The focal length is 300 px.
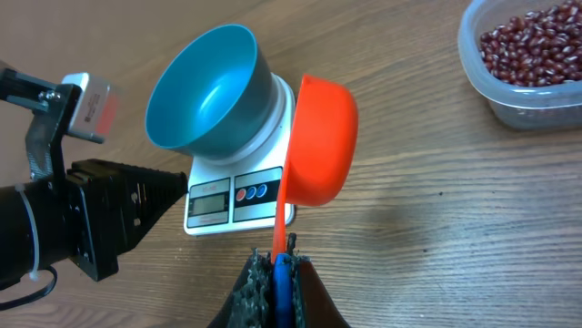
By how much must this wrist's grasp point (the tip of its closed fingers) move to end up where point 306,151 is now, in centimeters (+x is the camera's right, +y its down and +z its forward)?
(0.7, -3.9, 2.0)

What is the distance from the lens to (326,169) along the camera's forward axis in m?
0.12

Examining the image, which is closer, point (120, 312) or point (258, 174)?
point (258, 174)

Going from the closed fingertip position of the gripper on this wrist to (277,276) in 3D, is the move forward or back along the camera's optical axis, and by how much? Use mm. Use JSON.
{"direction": "back", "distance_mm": 17}

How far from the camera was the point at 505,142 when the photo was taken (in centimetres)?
24.9

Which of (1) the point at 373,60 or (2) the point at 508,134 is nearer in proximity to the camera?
(2) the point at 508,134

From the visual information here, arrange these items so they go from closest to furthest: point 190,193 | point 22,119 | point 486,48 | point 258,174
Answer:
point 486,48
point 258,174
point 190,193
point 22,119

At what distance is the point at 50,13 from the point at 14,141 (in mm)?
416

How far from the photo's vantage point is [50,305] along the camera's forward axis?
0.47m

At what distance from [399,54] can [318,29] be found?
0.14 m

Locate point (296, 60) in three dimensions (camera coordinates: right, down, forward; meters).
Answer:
(0.012, -0.149, 0.430)

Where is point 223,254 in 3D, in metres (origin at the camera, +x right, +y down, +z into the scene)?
(-0.076, 0.107, 0.344)

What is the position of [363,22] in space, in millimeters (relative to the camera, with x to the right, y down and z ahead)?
(101, -189, 397)

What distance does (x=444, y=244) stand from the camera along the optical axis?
239 millimetres

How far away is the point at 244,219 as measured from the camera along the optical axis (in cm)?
33.1

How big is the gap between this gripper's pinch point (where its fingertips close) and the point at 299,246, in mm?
213

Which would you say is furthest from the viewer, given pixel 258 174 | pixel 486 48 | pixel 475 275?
pixel 258 174

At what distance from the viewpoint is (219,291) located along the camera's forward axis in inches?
12.83

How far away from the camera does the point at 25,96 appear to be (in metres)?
0.19

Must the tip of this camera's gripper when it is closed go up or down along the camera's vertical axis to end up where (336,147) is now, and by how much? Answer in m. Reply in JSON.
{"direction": "up", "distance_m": 0.041}

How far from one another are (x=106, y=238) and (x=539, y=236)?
0.30 metres

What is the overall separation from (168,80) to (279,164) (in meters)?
0.20

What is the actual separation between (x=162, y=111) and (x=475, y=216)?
36.2 cm

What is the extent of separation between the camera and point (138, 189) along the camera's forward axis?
0.23 metres

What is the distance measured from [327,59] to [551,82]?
248 mm

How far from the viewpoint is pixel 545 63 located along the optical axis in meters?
0.21
